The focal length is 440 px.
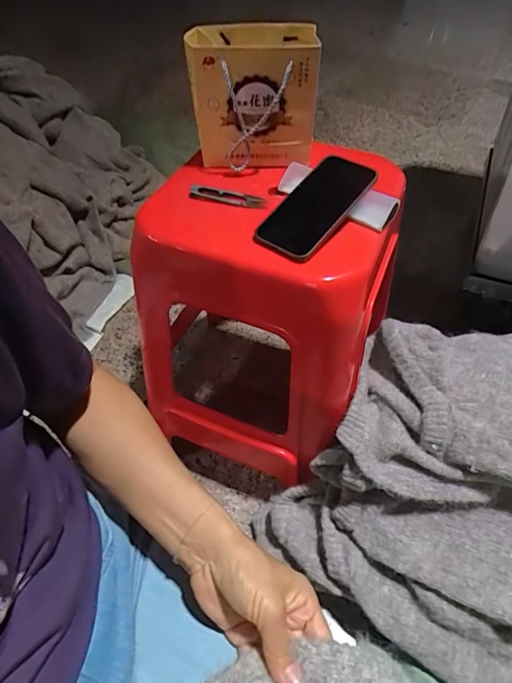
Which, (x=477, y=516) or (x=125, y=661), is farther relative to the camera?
(x=477, y=516)

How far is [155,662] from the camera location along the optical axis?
352mm

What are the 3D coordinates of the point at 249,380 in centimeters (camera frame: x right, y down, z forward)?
(-1.4, 8.6, 95.3)

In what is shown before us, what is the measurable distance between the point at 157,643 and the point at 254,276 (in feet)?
1.162

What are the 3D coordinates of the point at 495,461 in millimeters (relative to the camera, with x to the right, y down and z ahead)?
(303, 152, 552)

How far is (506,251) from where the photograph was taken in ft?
2.778

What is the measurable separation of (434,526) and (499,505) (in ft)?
0.297

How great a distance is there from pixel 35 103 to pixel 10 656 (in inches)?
50.91

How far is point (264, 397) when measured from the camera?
92.8 centimetres

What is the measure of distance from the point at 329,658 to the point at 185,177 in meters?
0.532

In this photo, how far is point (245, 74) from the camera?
1.664 ft

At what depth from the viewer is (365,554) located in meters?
0.637

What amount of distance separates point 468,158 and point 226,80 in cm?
125.3

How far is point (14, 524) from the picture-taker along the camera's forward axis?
27.0 cm

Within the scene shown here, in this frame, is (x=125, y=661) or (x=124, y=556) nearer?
(x=125, y=661)

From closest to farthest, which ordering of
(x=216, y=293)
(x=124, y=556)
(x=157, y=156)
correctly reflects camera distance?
1. (x=124, y=556)
2. (x=216, y=293)
3. (x=157, y=156)

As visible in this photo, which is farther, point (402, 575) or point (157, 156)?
point (157, 156)

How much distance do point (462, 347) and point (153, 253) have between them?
477 mm

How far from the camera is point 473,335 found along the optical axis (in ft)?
2.218

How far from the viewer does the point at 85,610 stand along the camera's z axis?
33.5cm

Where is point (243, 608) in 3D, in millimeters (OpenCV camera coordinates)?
(-10, 199, 325)

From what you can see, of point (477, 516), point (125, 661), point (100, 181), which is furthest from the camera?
point (100, 181)

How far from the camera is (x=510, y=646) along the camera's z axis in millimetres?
585
